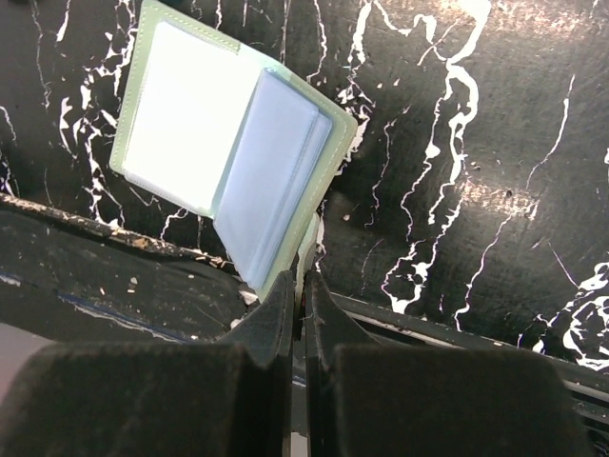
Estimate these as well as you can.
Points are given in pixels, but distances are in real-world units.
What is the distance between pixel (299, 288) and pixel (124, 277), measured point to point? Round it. 22 centimetres
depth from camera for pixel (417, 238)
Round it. 21 centimetres
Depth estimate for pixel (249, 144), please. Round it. 20 centimetres
